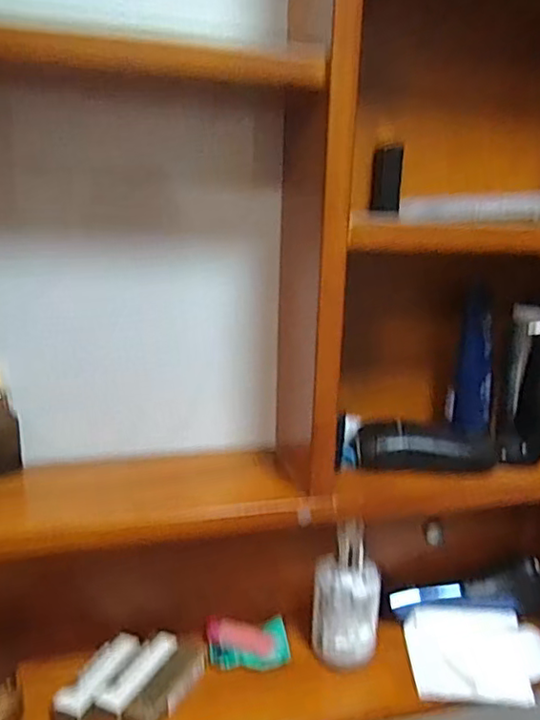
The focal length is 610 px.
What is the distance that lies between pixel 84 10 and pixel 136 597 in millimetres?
474

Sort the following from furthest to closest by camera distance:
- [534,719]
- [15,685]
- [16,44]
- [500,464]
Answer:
[534,719] > [500,464] > [15,685] > [16,44]

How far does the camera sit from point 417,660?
52.8 centimetres

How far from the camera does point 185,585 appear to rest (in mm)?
564

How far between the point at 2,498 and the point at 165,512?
12.6 cm

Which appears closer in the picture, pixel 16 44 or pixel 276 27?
pixel 16 44

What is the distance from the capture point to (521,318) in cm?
53.3

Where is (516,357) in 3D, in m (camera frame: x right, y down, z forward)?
(0.219, -0.002, 0.534)

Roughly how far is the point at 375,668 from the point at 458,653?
3.11 inches

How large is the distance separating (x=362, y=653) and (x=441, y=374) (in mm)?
254

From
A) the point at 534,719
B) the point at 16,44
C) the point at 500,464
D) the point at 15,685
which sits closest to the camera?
the point at 16,44

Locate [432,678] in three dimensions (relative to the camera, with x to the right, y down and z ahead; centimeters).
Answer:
(13.8, 27.0, 50.9)

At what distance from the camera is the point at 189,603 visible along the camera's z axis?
22.07 inches

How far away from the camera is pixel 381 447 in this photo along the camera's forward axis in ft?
1.592

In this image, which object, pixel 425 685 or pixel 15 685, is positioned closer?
pixel 15 685

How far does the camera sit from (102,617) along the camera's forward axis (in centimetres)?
53.9

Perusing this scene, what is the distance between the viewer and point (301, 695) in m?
0.499

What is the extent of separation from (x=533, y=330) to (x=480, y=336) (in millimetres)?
50

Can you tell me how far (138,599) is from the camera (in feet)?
1.811

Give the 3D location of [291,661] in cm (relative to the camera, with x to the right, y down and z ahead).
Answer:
(1.9, 25.8, 51.6)

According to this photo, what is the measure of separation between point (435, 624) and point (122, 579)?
0.291m

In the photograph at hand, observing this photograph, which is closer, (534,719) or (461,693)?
(461,693)

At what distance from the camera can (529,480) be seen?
1.636 ft
